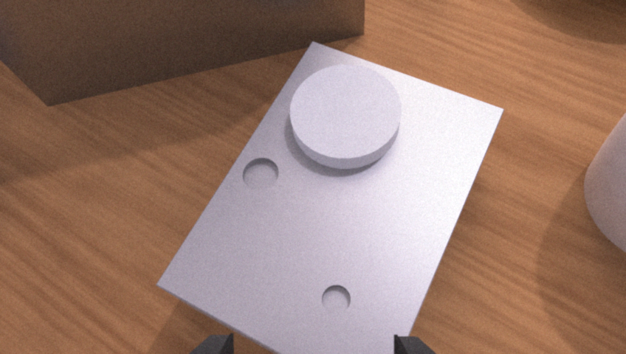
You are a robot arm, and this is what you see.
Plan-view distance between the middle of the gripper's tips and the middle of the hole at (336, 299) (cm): 2.5 centimeters
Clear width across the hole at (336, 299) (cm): 1.2 centimeters
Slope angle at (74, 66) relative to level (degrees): 90°
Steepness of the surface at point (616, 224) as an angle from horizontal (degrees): 84°
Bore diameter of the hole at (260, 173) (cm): 1.7 centimeters
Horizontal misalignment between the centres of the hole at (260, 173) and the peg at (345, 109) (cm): 4.8 centimeters
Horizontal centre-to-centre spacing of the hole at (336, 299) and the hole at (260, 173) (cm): 6.7 centimeters
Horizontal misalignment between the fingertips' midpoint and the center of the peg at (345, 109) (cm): 10.9 centimeters
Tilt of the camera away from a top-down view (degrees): 26°
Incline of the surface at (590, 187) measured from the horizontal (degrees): 83°
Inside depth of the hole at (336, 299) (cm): 0.4 centimeters
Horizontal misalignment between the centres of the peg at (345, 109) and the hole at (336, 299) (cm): 8.4 centimeters
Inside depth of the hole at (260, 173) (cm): 0.4 centimeters
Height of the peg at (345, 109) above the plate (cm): 1.0 centimeters
